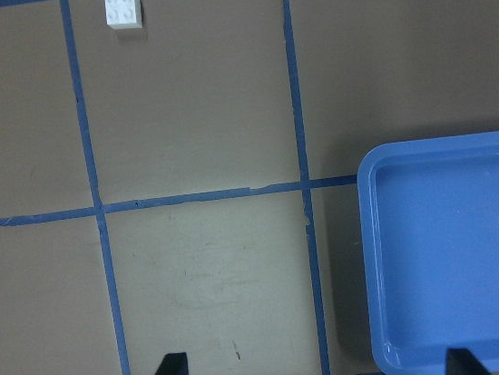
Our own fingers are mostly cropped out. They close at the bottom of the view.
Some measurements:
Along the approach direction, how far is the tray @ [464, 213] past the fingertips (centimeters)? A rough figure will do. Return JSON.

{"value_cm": 33}

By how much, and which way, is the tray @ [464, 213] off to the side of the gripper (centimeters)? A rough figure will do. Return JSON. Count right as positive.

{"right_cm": 20}

